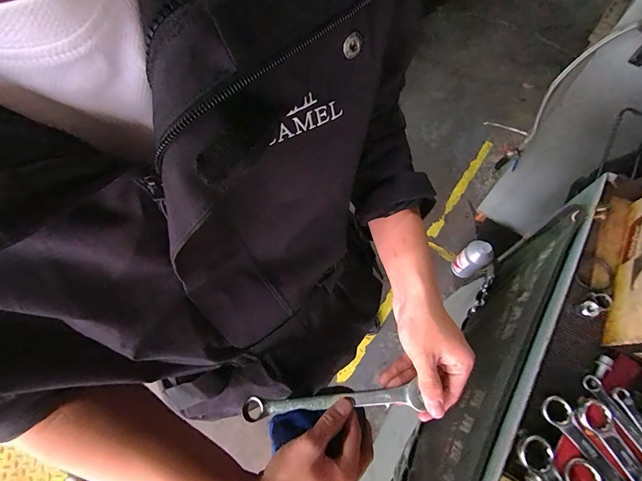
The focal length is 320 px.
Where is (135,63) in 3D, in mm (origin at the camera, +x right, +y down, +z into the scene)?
(-79, -75, 136)

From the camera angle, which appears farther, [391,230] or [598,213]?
[598,213]

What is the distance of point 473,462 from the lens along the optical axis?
35.7 cm

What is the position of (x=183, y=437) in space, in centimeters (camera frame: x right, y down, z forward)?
(-13.5, 19.4, 31.3)

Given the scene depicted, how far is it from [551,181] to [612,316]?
791 millimetres

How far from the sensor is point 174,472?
282 millimetres

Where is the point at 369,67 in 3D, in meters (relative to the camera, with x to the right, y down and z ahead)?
(0.031, -0.111, 0.204)

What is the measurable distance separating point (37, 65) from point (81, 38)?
0.064 ft

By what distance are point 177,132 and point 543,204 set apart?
1234 mm

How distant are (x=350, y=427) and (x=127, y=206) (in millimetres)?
304

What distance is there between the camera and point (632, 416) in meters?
0.33

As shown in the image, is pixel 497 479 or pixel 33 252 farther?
pixel 497 479

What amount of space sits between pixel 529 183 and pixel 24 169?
126.6 cm

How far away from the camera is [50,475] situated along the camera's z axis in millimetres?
1186

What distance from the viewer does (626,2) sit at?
0.65m

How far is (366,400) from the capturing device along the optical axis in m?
0.34

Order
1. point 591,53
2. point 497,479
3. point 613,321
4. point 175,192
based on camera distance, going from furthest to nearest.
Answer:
point 591,53, point 613,321, point 497,479, point 175,192

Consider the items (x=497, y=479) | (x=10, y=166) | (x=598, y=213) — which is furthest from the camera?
(x=598, y=213)

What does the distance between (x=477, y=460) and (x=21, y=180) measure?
0.46 m

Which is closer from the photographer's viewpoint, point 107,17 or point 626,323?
point 107,17

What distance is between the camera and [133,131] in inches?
6.03

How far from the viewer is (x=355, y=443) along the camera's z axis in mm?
327

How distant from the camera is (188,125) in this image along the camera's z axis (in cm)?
13.6
